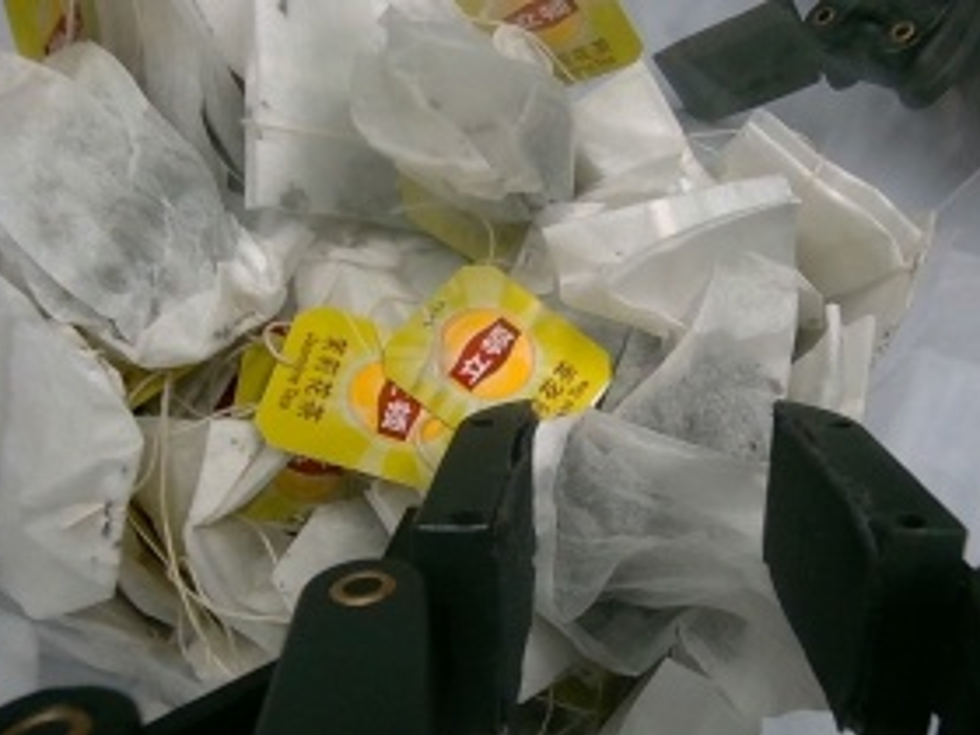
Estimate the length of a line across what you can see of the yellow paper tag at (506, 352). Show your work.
Real size: about 2.4 cm
Edge pixels: (453, 423), (542, 306)
Apparent size = sqrt((542 - 453)^2 + (423 - 306)^2) = 147 px
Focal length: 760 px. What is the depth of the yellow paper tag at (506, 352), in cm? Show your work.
Depth = focal length * real size / apparent size = 760 * 2.4 / 147 = 12.4 cm
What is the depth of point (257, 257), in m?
0.12
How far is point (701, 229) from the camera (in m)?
0.12
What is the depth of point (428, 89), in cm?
10.7
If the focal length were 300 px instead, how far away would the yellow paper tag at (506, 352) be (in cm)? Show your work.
Depth = focal length * real size / apparent size = 300 * 2.4 / 147 = 4.9 cm
